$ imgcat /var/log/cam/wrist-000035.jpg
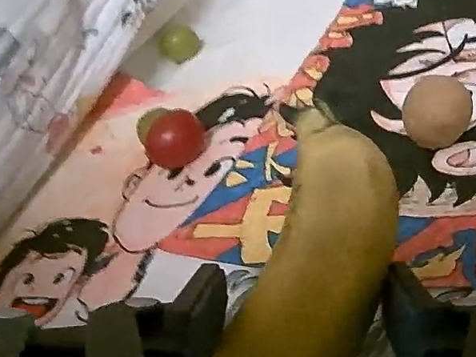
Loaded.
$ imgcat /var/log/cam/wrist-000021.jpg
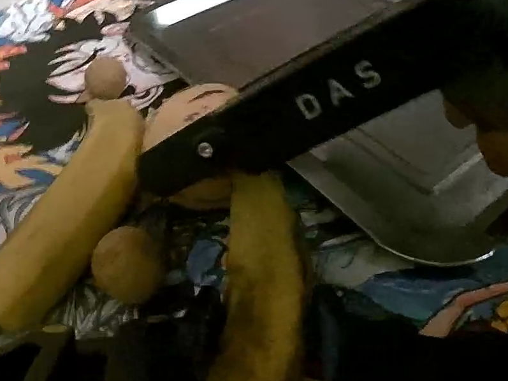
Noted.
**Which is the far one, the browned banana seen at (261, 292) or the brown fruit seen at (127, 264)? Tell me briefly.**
the brown fruit

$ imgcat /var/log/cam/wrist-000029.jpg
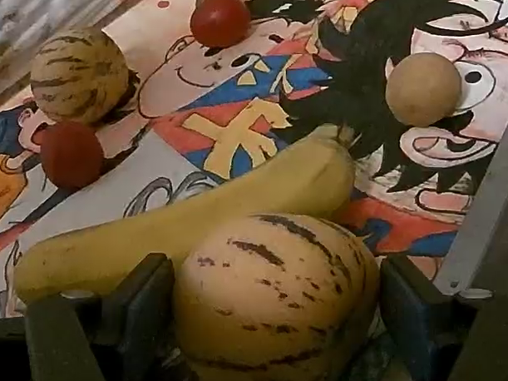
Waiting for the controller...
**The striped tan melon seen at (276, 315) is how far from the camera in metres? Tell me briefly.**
Roughly 0.115 metres.

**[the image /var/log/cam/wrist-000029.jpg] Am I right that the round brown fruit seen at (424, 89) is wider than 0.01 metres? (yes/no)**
yes

